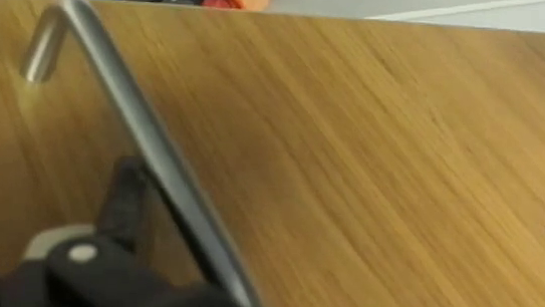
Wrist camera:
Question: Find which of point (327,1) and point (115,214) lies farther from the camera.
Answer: point (327,1)

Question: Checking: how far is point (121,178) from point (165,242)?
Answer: 2.3 cm

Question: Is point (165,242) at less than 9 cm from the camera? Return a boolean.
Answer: false

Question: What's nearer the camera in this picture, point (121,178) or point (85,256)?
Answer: point (85,256)

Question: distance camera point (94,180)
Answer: 17.1 cm

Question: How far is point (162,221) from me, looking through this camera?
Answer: 15.8 cm

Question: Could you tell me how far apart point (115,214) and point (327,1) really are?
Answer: 96.3 cm

